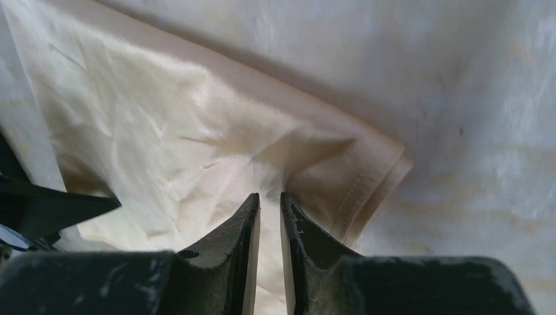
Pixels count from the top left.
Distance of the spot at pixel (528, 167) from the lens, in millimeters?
Maybe 90 mm.

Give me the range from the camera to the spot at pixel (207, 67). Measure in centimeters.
Approximately 13.0 cm.

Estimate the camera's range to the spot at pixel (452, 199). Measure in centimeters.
I'd estimate 10.7 cm.

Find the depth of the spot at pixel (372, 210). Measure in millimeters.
Depth: 123 mm.

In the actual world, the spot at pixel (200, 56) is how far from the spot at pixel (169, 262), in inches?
It's about 4.6 in.

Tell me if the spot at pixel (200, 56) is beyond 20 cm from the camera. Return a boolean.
False

